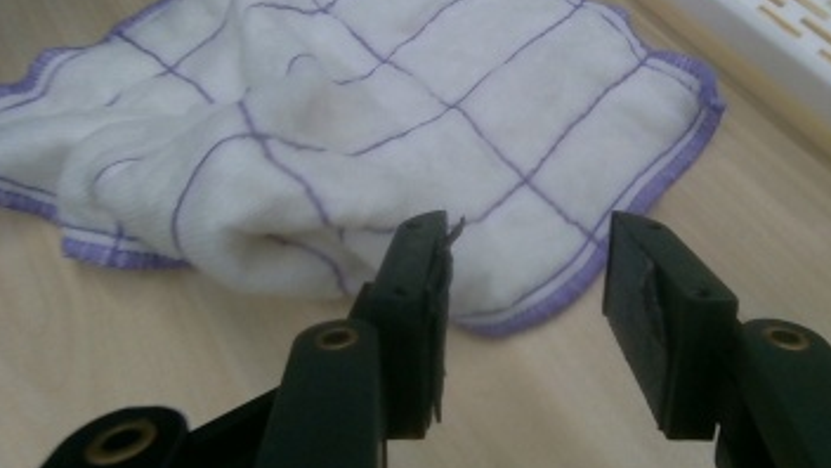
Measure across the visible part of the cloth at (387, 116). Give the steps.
True size ≈ 27.4 cm
Edges: (41, 55), (683, 168)
Size in pixels = √((683 - 41)² + (168 - 55)²) = 652 px
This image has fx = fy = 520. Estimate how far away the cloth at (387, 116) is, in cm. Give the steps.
Distance from the camera = focal length × true size / size in pixels = 520 × 27.4 / 652 = 21.9 cm
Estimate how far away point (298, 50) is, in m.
0.220
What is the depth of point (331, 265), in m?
0.172
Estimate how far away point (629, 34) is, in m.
0.227
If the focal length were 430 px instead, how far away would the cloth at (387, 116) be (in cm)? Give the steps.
Distance from the camera = focal length × true size / size in pixels = 430 × 27.4 / 652 = 18.1 cm
